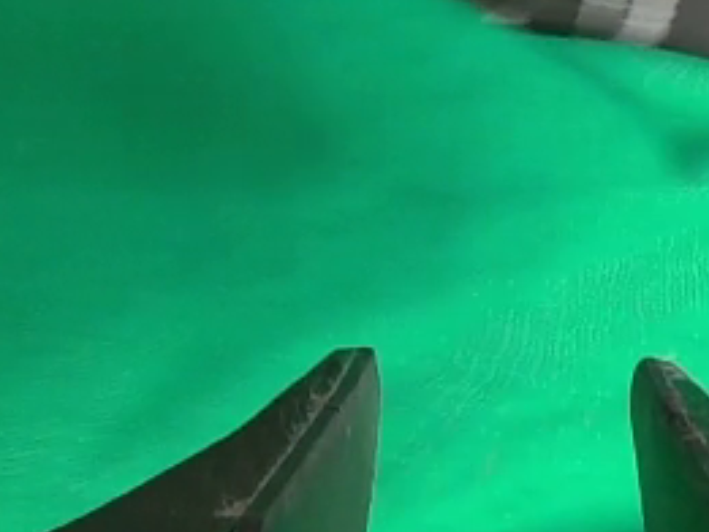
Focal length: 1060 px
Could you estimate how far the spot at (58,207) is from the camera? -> around 15.3 cm
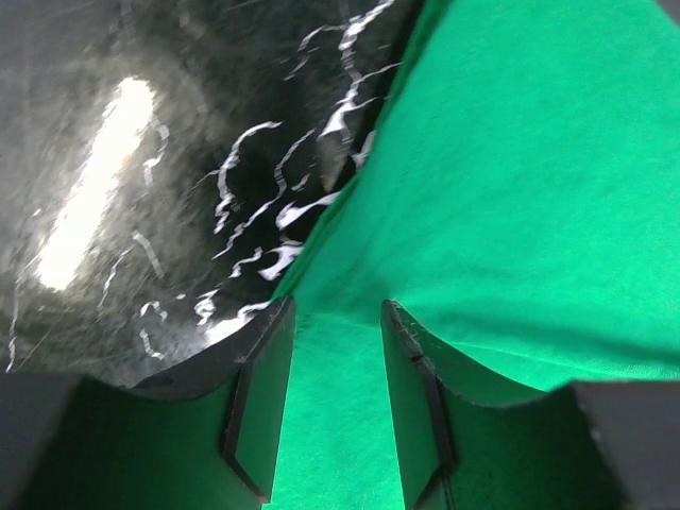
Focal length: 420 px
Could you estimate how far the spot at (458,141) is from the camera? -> around 14.4 cm
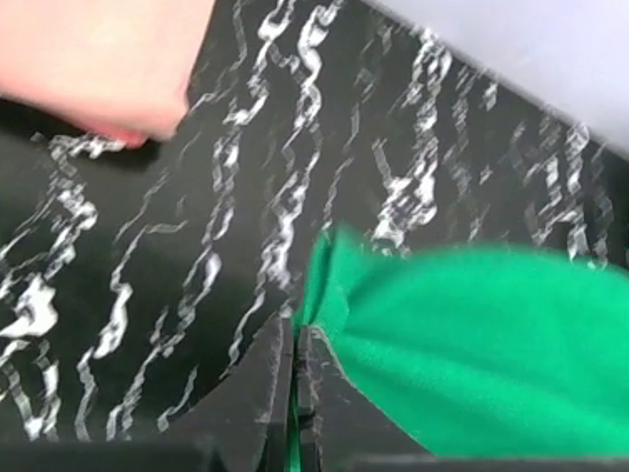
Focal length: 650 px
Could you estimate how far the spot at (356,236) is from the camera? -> around 57.5 cm
